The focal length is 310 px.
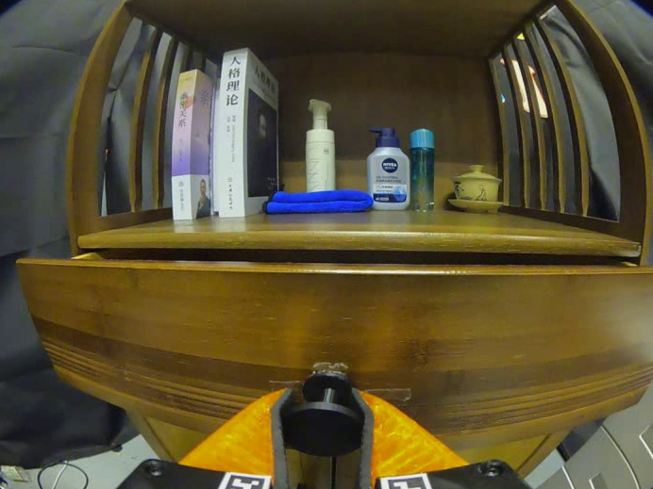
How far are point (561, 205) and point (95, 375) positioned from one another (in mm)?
531

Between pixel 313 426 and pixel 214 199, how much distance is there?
14.43 inches

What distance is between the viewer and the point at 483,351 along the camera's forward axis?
0.141 m

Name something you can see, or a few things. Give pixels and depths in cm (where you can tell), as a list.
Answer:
- blue-capped pump bottle [388, 171]: 41.1 cm
- dark round knob [322, 425]: 10.4 cm
- folded blue cloth [318, 200]: 38.2 cm
- countertop [500, 227]
- white pump bottle [320, 152]: 42.2 cm

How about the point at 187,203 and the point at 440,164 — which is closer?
the point at 187,203

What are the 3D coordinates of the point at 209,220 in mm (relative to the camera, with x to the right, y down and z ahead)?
(-128, -32, 322)

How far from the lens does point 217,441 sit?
0.272 ft

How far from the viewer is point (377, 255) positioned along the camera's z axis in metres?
0.213

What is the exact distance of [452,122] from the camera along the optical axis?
1.585ft

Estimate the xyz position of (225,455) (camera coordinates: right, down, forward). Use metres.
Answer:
(-0.034, 0.079, 0.075)

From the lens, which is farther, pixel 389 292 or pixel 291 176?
pixel 291 176

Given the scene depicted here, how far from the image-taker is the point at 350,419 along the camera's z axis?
10.4cm

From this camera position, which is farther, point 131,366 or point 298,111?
point 298,111

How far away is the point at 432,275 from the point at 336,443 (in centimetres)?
9.6

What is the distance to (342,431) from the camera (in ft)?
0.337

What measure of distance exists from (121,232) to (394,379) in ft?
0.918

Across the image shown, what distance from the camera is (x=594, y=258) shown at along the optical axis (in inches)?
7.43

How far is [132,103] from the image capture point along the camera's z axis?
66.6cm
